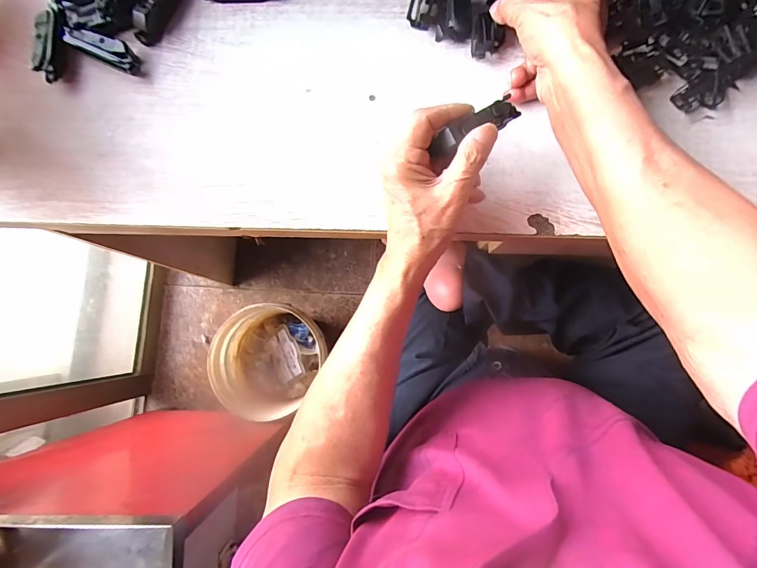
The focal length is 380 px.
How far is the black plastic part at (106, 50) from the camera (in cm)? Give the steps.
Endpoints: (63, 27), (141, 65)
Actual size: about 8.6 cm
Size in pixels = sqrt((141 - 63)^2 + (65 - 27)^2) = 87 px
Distance = focal length * actual size / size in pixels = 380 * 8.6 / 87 = 37.6 cm
